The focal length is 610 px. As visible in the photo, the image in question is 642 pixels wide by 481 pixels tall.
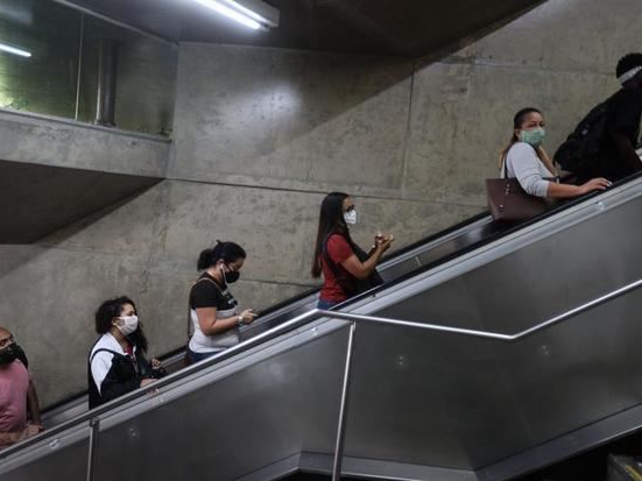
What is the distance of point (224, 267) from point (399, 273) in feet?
5.84

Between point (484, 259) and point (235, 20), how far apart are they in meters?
3.09

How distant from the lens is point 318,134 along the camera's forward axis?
5785mm

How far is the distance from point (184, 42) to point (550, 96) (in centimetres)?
347

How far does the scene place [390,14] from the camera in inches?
183

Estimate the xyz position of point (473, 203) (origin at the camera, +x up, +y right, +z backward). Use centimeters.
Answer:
(35, 142, -564)

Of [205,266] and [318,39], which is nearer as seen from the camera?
[205,266]

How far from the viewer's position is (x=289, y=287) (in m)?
5.83

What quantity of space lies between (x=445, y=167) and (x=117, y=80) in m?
3.15

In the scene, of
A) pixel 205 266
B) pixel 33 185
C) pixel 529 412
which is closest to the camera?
pixel 529 412

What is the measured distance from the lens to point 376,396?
2.63 m

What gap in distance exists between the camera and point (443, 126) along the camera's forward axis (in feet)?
18.5

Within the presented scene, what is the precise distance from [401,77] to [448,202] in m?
1.25

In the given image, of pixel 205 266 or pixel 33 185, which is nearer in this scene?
pixel 205 266

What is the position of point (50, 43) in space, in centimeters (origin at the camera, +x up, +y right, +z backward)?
(163, -224, -500)

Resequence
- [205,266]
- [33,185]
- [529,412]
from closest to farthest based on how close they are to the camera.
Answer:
[529,412] < [205,266] < [33,185]

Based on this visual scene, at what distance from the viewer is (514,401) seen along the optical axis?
100 inches

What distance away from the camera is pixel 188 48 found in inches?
231

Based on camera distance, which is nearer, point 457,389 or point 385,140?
point 457,389

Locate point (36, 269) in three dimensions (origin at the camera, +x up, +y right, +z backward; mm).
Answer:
(-291, -2843, -6042)

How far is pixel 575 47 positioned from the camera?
18.0 ft

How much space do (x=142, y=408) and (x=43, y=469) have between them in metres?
0.59

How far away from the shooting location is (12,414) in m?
3.59
